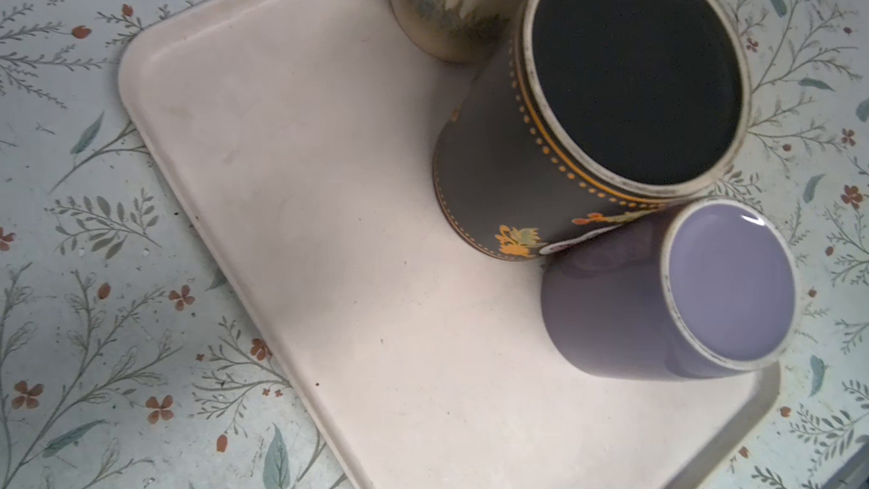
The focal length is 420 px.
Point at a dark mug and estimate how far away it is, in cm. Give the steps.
Location: (562, 163)
Endpoints: (496, 55), (705, 188)
Size in the image = √((705 - 496)² + (188 - 55)²) = 248 px
Real size ≈ 9.3 cm
Depth = focal length × real size / size in the image = 420 × 9.3 / 248 = 15.8 cm
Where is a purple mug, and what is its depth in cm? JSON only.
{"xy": [628, 306], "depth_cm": 19.8}
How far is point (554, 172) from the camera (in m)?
0.164
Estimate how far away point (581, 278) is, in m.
0.229
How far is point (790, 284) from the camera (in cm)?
19.3
